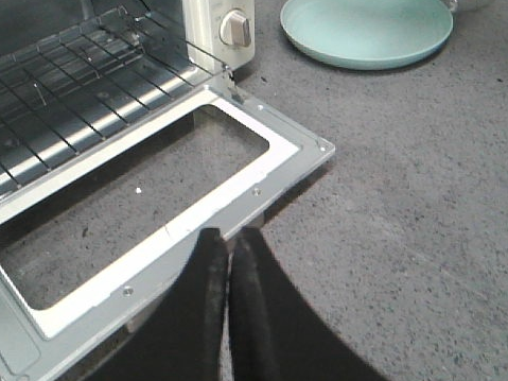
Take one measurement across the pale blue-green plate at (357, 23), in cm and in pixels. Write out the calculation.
True size ≈ 19.9 cm
Edge pixels: (282, 24), (452, 24)
Size in pixels = 452 - 282 = 170 px
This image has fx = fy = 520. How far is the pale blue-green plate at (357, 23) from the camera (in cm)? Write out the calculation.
Depth = focal length * true size / size in pixels = 520 * 19.9 / 170 = 60.9 cm
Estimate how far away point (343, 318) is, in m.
0.352
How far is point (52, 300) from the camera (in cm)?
37.4
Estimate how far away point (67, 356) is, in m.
0.308
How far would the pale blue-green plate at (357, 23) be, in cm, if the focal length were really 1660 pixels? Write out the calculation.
Depth = focal length * true size / size in pixels = 1660 * 19.9 / 170 = 194.3 cm
